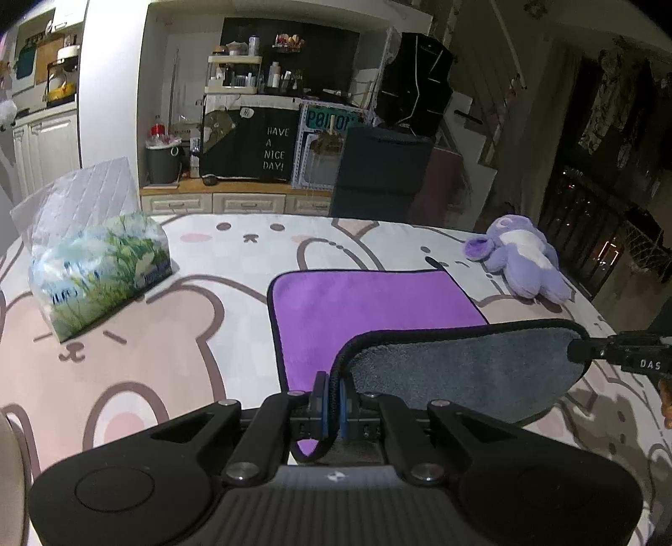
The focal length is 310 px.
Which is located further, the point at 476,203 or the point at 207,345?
the point at 476,203

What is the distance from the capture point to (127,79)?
114.0 centimetres

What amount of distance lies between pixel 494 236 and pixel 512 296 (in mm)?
146

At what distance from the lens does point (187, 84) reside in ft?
5.310

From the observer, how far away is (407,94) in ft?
5.189

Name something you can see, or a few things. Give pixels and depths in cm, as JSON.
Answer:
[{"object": "bear-print table cover", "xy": [147, 357], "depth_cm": 26.6}, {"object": "dark chair", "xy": [382, 168], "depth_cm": 111.9}, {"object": "purple plush toy", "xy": [521, 256], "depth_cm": 48.7}, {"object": "plastic-wrapped tissue pack", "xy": [101, 273], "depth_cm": 25.5}, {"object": "towel", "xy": [361, 311], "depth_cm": 37.3}]

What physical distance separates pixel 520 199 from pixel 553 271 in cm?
274.8

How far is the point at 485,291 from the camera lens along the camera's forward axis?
1.570 ft

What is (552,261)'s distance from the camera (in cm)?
55.7

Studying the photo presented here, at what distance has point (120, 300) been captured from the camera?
299 mm

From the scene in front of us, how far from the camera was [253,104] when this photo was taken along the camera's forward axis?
157.6 cm

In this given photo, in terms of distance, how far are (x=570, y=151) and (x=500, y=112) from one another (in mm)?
977

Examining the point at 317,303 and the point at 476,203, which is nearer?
the point at 317,303

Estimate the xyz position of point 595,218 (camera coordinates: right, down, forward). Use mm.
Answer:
(2278, -770, 1956)

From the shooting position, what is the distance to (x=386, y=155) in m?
1.083

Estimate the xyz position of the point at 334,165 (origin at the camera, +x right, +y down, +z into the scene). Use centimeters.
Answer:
(-0.4, -91.0, 188.8)

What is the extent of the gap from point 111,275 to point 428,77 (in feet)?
6.695

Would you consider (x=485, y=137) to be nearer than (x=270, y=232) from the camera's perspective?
No
